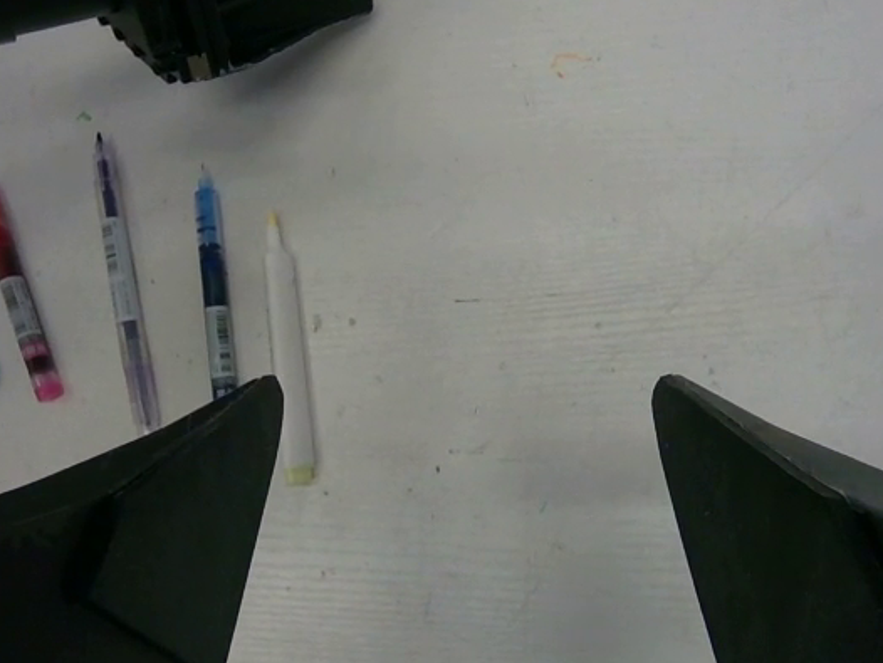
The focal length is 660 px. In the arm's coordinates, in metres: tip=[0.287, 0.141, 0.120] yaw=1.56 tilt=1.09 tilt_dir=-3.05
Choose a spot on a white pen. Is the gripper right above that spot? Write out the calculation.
White pen: at (284, 309)
Going straight down, the gripper lands at: (522, 392)
Error right in the image: about -0.099 m
Error up in the image: about 0.035 m
Image right, in the arm's axes = (cos(yaw), sin(yaw)) = (cos(1.56), sin(1.56)) = (0.011, 1.000)
Image up, in the arm's axes = (-sin(yaw), cos(yaw)) = (-1.000, 0.011)
Move = error right * image right + error up * image up = -0.099 * (0.011, 1.000) + 0.035 * (-1.000, 0.011) = (-0.036, -0.099) m
Goal = tip + move = (0.287, 0.141) + (-0.036, -0.099) = (0.251, 0.042) m
Length of the move = sqrt((-0.036)^2 + (-0.099)^2) = 0.105 m
Lined up (within 0.02 m)? 0.105 >= 0.02, so no
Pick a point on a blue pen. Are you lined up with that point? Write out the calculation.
Blue pen: at (207, 200)
Going straight down, the gripper lands at: (522, 392)
Error right in the image: about -0.135 m
Error up in the image: about 0.084 m
Image right, in the arm's axes = (cos(yaw), sin(yaw)) = (cos(1.56), sin(1.56)) = (0.011, 1.000)
Image up, in the arm's axes = (-sin(yaw), cos(yaw)) = (-1.000, 0.011)
Move = error right * image right + error up * image up = -0.135 * (0.011, 1.000) + 0.084 * (-1.000, 0.011) = (-0.085, -0.134) m
Goal = tip + move = (0.287, 0.141) + (-0.085, -0.134) = (0.202, 0.007) m
Length of the move = sqrt((-0.085)^2 + (-0.134)^2) = 0.159 m
Lined up (within 0.02 m)? 0.159 >= 0.02, so no
